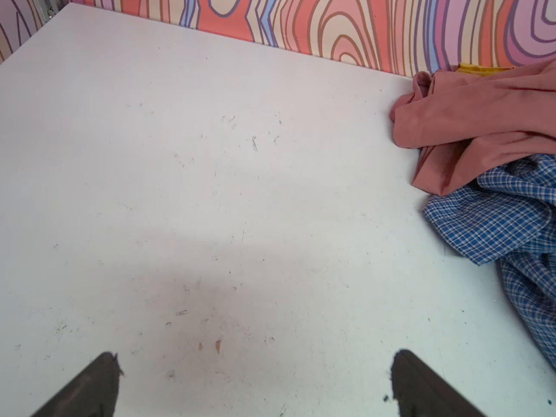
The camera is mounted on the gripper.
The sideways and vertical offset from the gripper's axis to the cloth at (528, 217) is 22.9cm to the right and 2.8cm down.
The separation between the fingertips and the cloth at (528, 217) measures 27.2cm.
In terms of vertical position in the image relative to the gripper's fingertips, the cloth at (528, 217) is further up.
